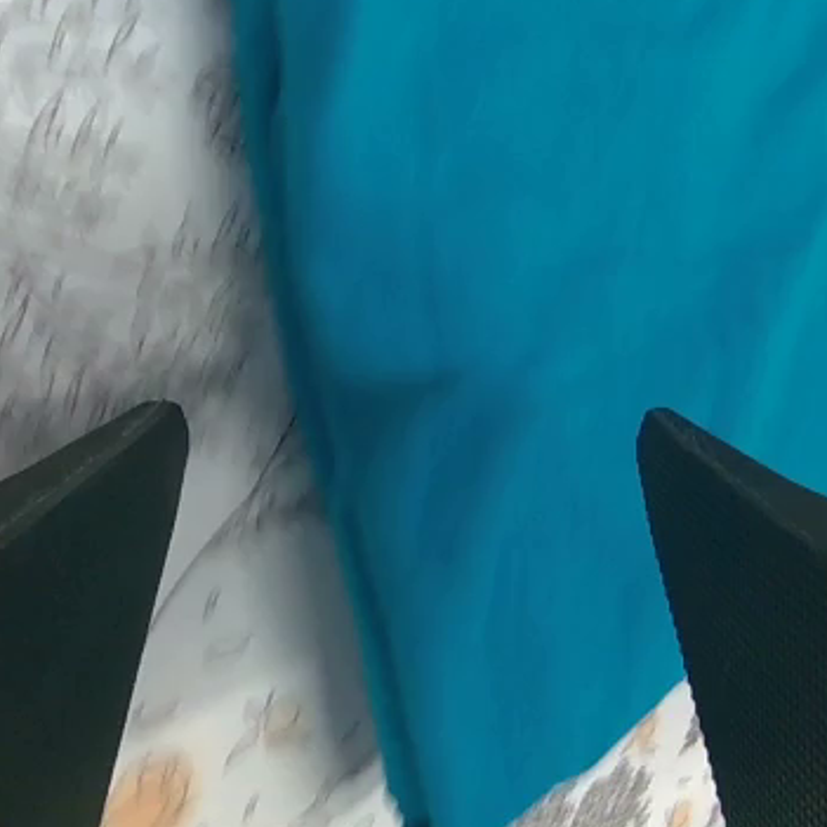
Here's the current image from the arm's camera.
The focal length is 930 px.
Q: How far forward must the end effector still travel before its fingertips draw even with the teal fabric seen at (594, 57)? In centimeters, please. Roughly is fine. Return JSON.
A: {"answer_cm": 7}
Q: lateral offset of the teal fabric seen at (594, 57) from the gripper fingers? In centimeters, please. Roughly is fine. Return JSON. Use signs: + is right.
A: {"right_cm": 4}
